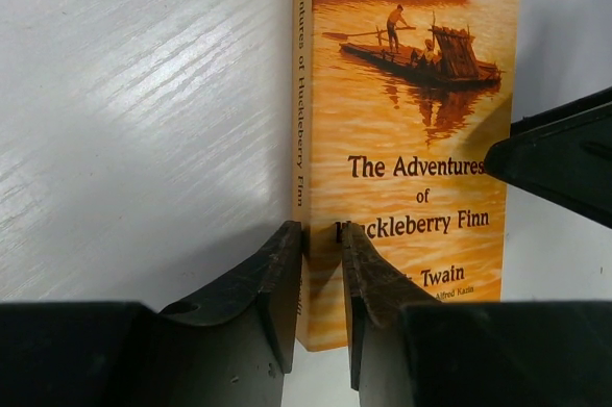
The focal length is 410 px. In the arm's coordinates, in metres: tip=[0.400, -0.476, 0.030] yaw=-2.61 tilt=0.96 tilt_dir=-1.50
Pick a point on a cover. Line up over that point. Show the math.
Cover: pixel (407, 14)
Spot straight below the gripper: (320, 230)
Error right in the image ≈ 0.029 m
Error up in the image ≈ 0.079 m
Image right, in the arm's axes = (cos(yaw), sin(yaw)) = (cos(-2.61), sin(-2.61)) = (-0.862, -0.507)
Image up, in the arm's axes = (-sin(yaw), cos(yaw)) = (0.507, -0.862)
Move = error right × image right + error up × image up = 0.029 × (-0.862, -0.507) + 0.079 × (0.507, -0.862) = (0.015, -0.083) m
Target = tip + move = (0.400, -0.476) + (0.015, -0.083) = (0.415, -0.559) m
Length of the move = √(0.015² + (-0.083)²) = 0.084 m
Lined up before the move (within 0.02 m)? 0.084 ≥ 0.02, so no
